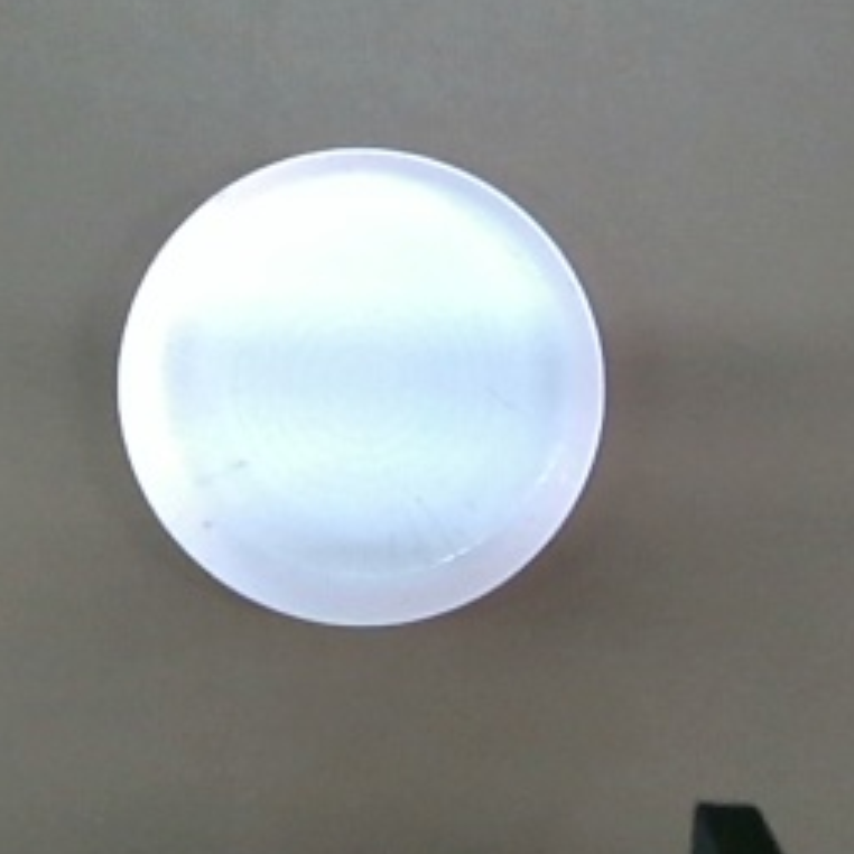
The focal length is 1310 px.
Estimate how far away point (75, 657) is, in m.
0.535
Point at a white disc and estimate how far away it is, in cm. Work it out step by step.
Position in the image: (358, 371)
Edges: (192, 217), (532, 557)
Span in pixels = sqrt((532 - 192)^2 + (557 - 217)^2) = 481 px
Real span: about 18.5 cm
Depth = focal length * real span / span in pixels = 1310 * 18.5 / 481 = 50.4 cm
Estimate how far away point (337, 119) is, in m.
0.498
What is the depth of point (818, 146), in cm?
49.7
